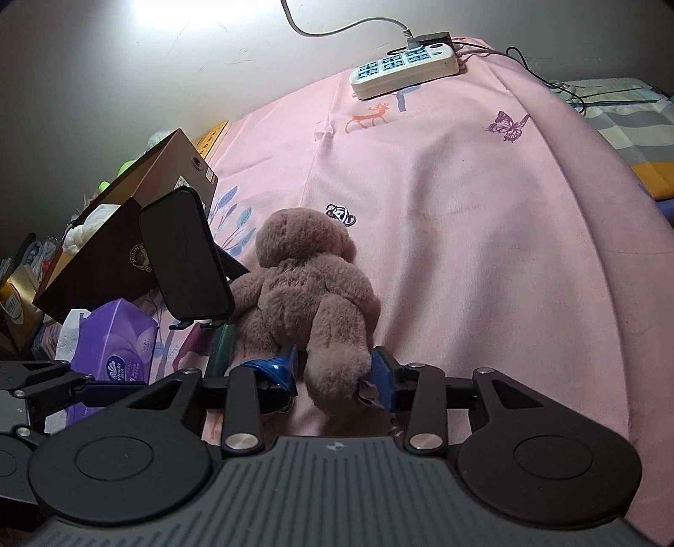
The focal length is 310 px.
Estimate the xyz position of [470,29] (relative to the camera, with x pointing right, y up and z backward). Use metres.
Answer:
(0.274, 0.502, -0.453)

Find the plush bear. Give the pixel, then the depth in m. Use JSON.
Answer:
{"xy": [307, 286], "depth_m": 0.196}

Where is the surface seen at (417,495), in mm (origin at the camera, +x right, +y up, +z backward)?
(13, -37, -42)

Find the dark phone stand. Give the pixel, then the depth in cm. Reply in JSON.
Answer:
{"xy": [185, 261], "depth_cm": 18.4}

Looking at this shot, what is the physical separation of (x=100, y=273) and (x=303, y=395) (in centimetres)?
31.5

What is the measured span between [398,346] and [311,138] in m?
0.339

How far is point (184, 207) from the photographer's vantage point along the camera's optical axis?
0.171 meters

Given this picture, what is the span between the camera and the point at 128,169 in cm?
43.1

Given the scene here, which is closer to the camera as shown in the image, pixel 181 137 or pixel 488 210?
pixel 488 210

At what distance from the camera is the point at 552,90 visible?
0.447 meters

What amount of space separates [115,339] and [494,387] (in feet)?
1.008

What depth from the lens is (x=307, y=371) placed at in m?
0.163

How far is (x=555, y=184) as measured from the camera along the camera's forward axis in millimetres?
194

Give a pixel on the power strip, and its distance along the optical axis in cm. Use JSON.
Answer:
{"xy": [403, 69], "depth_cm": 38.0}

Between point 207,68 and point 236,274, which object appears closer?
point 236,274

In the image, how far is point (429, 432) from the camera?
6.0 centimetres

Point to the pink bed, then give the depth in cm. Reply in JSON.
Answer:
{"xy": [484, 235], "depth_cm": 20.3}

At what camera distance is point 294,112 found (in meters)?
0.517

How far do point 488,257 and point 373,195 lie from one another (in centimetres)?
12.4

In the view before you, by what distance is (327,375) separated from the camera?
15.0 centimetres
